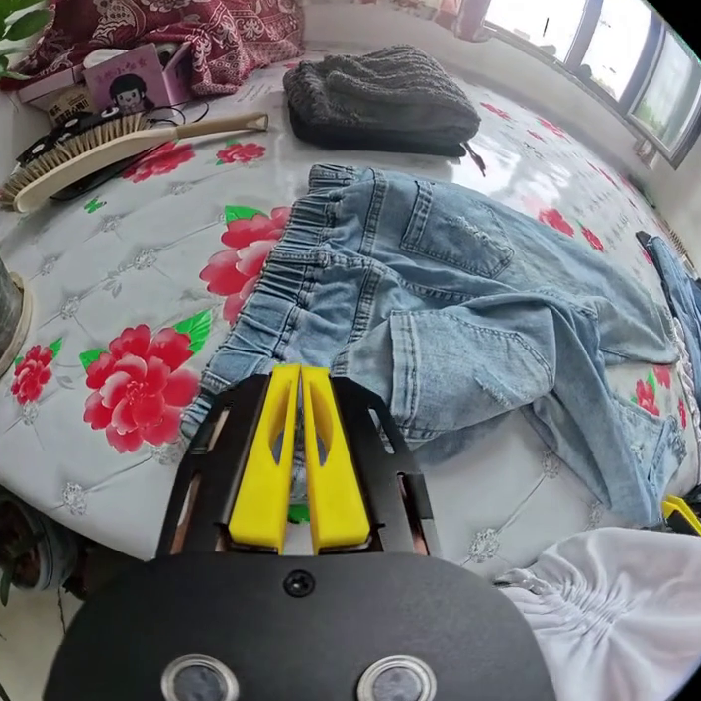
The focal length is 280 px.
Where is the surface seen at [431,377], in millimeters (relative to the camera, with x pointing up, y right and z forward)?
(-18, 58, 195)

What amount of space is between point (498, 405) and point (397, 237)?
0.710 feet

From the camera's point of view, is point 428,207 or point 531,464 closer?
point 531,464

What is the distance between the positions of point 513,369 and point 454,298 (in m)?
0.110

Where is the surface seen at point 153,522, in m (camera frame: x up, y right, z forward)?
(-0.146, -0.161, 0.167)

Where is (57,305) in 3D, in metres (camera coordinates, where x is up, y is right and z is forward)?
(0.068, -0.374, 0.228)

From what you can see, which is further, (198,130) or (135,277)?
(198,130)

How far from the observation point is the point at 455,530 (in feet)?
0.687

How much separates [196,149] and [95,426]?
489mm

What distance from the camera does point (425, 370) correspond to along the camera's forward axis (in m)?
0.198

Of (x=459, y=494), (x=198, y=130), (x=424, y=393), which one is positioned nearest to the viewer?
(x=424, y=393)

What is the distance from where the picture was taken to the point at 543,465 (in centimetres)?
25.4

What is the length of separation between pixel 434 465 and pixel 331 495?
19.1cm

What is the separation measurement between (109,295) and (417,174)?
50.5 centimetres

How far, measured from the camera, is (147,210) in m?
0.306

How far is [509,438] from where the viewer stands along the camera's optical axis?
10.14 inches

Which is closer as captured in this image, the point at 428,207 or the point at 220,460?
the point at 220,460

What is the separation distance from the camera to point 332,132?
1.284 feet

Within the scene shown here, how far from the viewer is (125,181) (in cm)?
32.9

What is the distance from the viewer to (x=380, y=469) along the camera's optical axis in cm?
7.7

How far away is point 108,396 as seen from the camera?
203mm

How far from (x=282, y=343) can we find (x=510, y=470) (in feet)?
0.842

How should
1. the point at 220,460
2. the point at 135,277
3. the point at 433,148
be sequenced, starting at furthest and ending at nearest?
the point at 433,148 → the point at 135,277 → the point at 220,460
